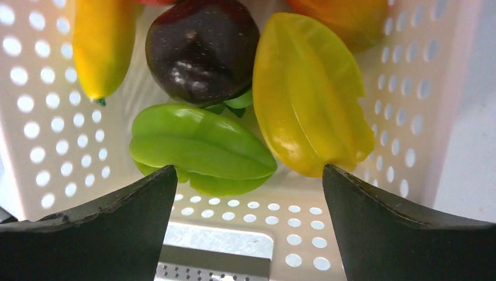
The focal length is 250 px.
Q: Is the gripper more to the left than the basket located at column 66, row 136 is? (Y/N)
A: N
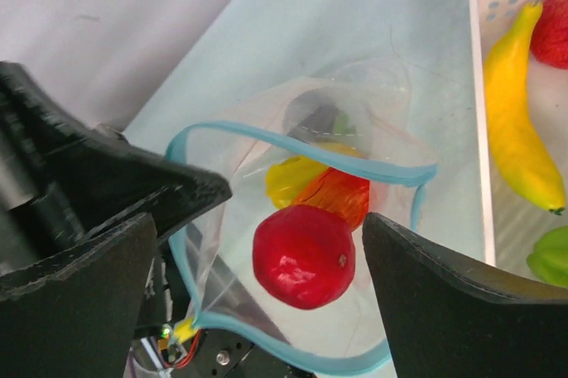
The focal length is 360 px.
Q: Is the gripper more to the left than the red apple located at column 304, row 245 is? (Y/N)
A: Y
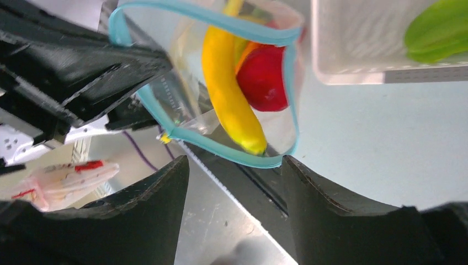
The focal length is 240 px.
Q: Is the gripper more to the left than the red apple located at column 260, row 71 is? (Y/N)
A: Y
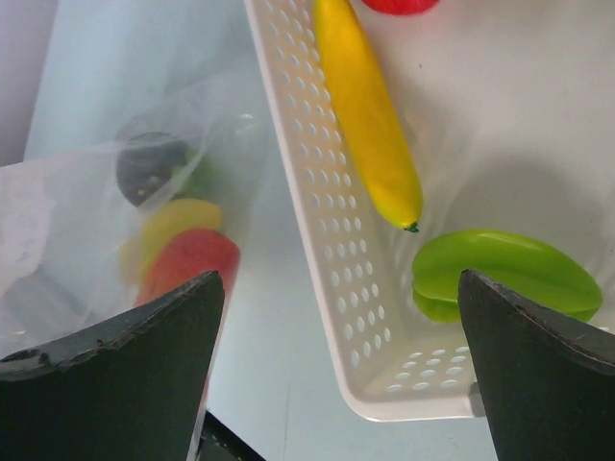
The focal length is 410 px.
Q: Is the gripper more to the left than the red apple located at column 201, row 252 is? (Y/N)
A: N
